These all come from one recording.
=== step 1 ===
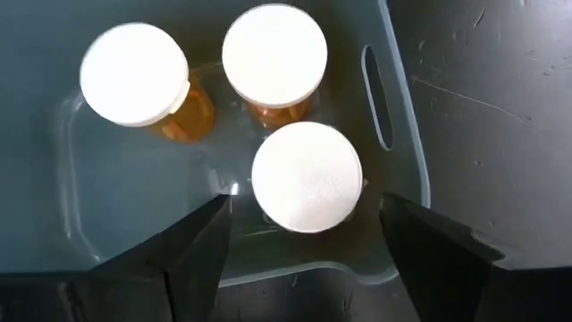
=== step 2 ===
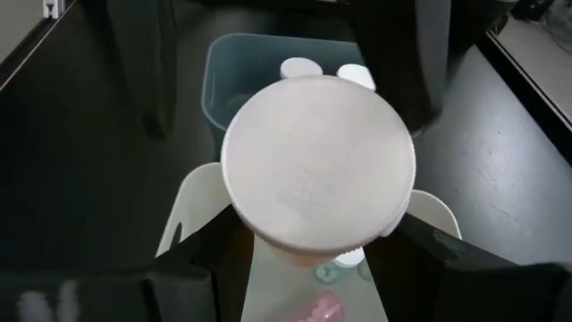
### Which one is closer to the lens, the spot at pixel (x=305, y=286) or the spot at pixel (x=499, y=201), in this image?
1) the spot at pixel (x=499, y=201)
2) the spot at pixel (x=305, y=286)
2

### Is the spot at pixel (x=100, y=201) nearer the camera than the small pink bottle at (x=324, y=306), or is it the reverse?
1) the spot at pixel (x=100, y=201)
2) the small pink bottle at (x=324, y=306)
2

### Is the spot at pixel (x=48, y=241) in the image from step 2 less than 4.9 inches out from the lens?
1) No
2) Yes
1

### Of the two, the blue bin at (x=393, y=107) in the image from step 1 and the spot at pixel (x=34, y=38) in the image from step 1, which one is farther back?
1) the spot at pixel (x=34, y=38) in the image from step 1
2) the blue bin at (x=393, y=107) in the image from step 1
1

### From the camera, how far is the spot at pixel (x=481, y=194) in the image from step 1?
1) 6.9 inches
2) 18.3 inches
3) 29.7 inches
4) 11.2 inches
1

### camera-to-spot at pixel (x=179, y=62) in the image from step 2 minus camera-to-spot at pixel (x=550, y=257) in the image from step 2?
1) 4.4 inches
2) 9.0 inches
1

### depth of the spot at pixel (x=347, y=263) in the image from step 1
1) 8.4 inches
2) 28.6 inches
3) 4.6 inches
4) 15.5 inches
3

